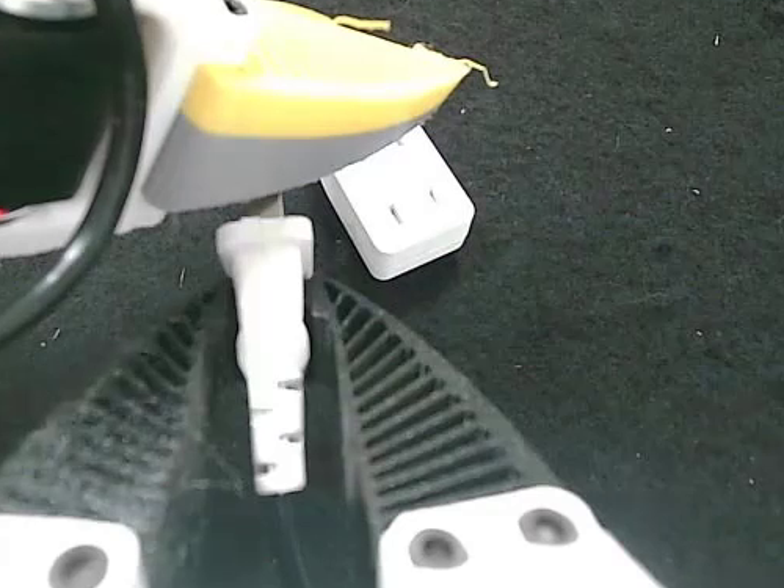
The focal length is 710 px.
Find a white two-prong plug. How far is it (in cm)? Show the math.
Pixel: (406, 214)
Endpoints: (350, 236), (455, 178)
Span in pixels = √((455 - 350)² + (236 - 178)²) = 120 px
True span ≈ 3.3 cm
Distance from the camera = focal length × true span / span in pixels = 710 × 3.3 / 120 = 19.5 cm
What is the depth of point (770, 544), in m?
0.18
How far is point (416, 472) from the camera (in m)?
0.09
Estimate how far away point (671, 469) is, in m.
0.18
